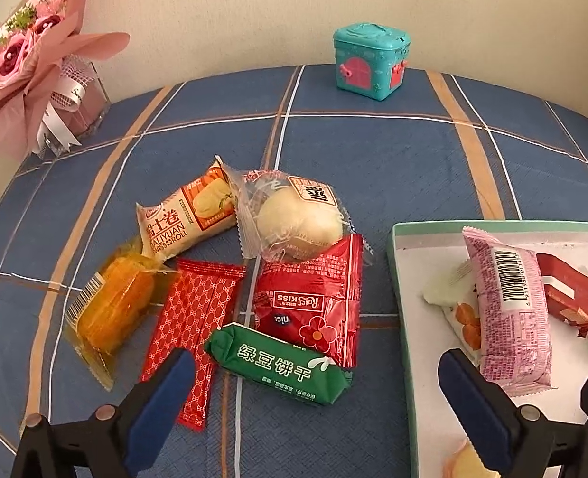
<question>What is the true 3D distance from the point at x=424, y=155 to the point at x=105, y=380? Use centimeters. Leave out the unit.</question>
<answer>33.4</answer>
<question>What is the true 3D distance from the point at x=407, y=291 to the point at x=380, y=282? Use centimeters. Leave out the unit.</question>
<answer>2.0</answer>
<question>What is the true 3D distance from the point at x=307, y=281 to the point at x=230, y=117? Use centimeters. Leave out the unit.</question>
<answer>25.5</answer>
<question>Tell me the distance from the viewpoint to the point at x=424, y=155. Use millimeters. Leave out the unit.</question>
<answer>259</answer>
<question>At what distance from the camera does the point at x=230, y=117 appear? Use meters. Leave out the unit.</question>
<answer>0.325</answer>
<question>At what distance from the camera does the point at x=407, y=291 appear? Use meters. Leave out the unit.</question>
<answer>0.189</answer>
